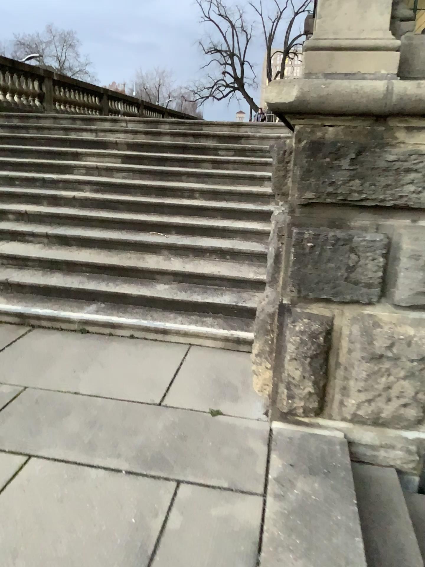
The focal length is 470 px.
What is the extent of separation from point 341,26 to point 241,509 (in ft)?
7.14

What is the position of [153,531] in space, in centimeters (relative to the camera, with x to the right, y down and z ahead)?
(-24, 102, 189)

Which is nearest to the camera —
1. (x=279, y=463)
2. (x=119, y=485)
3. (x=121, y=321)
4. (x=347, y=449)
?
(x=119, y=485)

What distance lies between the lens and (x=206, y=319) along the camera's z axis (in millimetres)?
3822

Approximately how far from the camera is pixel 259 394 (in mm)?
2955

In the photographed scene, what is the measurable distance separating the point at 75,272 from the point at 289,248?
8.33ft

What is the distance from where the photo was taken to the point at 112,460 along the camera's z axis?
227cm

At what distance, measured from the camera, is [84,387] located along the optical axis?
9.66ft

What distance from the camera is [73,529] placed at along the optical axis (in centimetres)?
187

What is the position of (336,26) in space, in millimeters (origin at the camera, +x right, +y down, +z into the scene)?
(563, -1131, 2119)

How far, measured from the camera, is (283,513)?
1.99 metres

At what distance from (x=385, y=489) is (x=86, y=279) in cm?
295

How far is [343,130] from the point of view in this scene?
7.11 ft

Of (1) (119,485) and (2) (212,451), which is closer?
(1) (119,485)

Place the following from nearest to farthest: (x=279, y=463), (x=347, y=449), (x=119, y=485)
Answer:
(x=119, y=485)
(x=279, y=463)
(x=347, y=449)

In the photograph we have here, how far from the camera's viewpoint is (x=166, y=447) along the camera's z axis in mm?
2400

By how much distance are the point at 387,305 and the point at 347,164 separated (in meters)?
0.74

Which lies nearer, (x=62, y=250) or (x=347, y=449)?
(x=347, y=449)

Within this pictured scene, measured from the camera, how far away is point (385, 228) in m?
2.26

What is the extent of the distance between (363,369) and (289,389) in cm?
39

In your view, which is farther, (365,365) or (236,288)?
(236,288)

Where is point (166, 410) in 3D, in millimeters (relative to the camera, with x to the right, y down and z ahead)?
(-267, 775, 2750)

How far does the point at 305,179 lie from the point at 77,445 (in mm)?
1733
